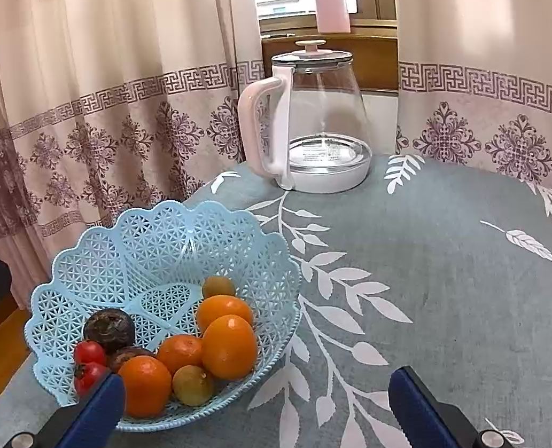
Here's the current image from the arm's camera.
Q: How far back from the lens is the spot at pixel 239,239?
A: 0.293 meters
Q: distance from camera to the spot at pixel 47,285?
A: 0.226 meters
Q: What's the depth of the spot at pixel 372,244 in this frame?
A: 0.334 meters
Q: camera to the spot at pixel 231,322 distance pls
A: 0.198 meters
Q: Can you tell me whether the spot at pixel 356,285 or the spot at pixel 6,207 is closer to the camera?
A: the spot at pixel 356,285
